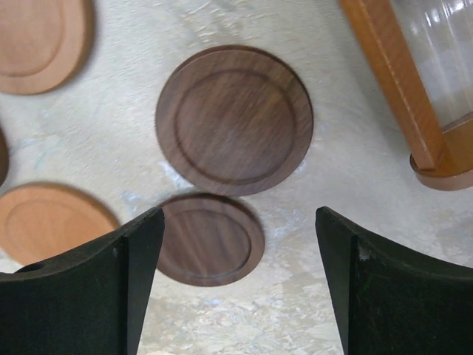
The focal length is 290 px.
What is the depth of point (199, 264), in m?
0.224
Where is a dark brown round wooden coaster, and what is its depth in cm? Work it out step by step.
Position in the image: (235, 120)
Edges: (156, 120), (312, 120)
Apparent size = 312 - 156 = 156 px
Physical size ≈ 8.7 cm
Depth = focal length × physical size / apparent size = 290 × 8.7 / 156 = 16.2 cm
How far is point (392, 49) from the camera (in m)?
0.124
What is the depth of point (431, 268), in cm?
7.1
